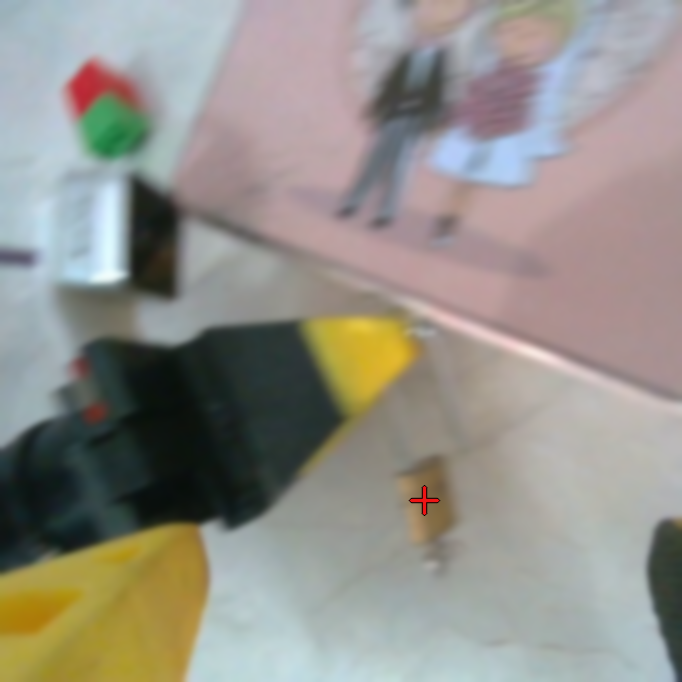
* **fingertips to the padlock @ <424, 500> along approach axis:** 8.5cm
